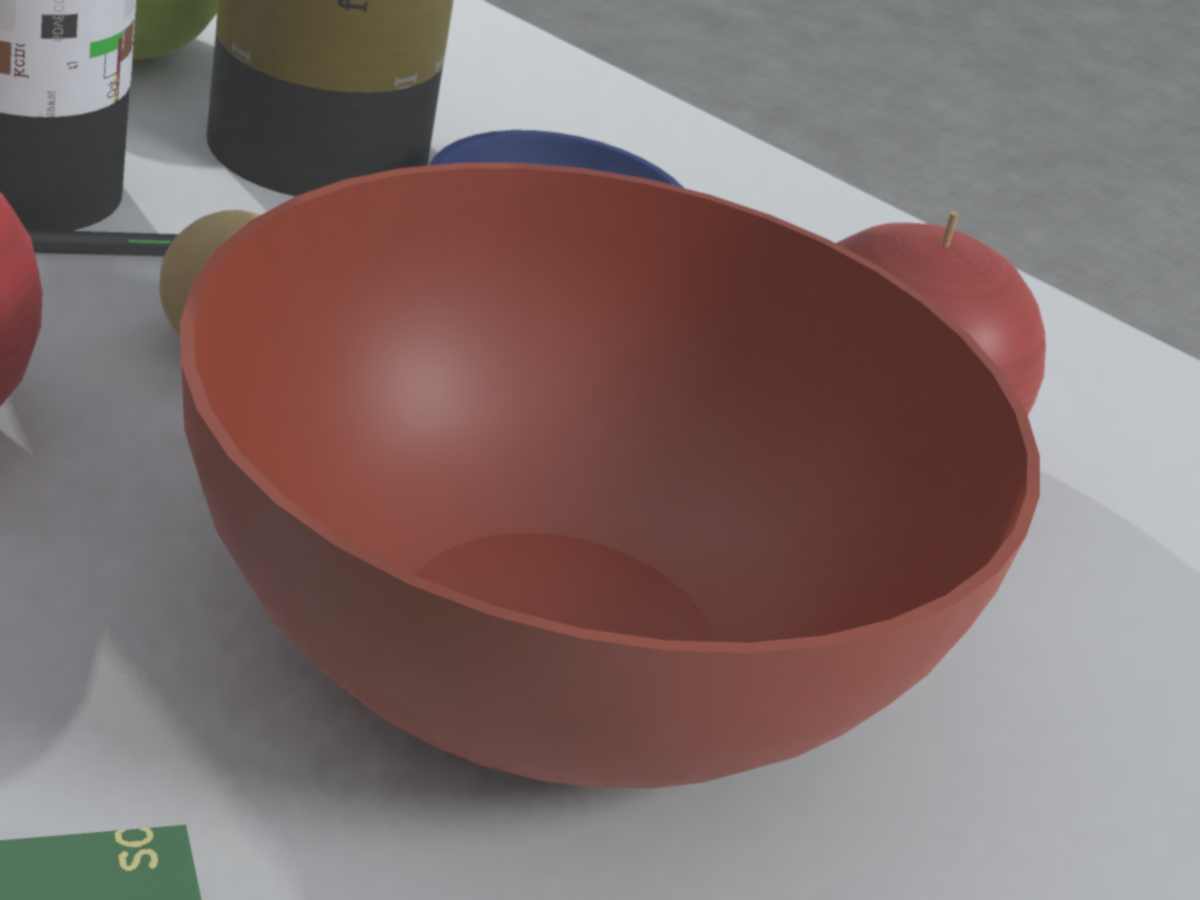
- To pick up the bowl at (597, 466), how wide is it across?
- 18.0 centimeters.
